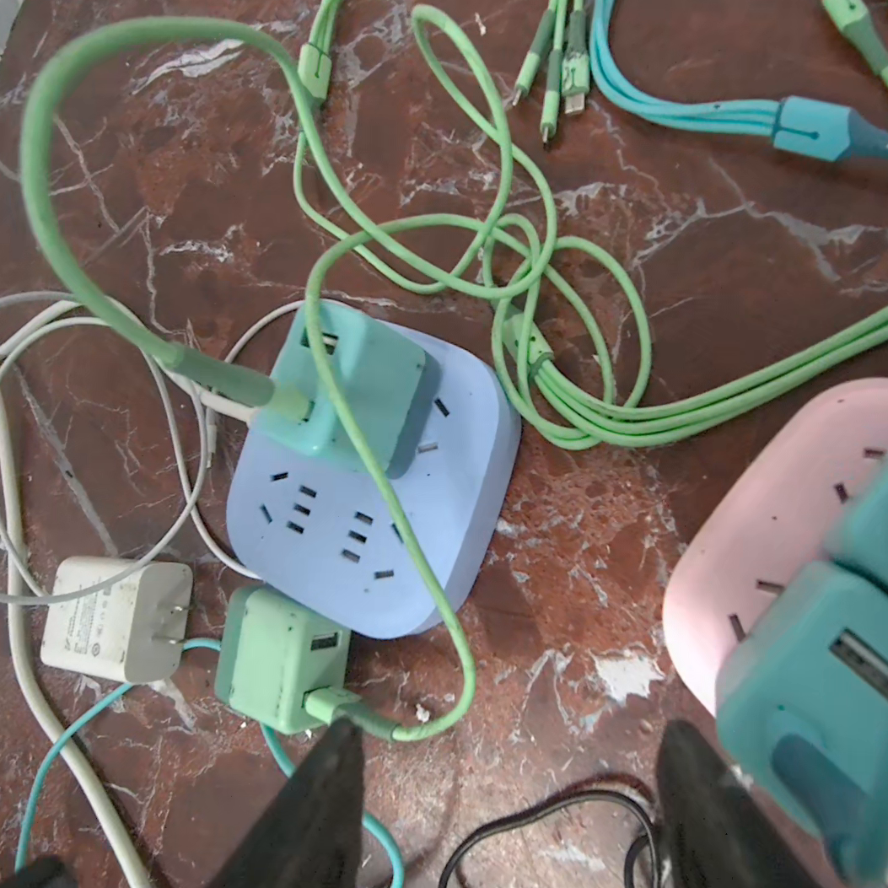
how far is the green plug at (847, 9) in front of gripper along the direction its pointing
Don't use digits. sixteen centimetres
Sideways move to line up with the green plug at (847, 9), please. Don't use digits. right by twelve centimetres
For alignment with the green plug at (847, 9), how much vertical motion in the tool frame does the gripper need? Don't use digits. up by twelve centimetres
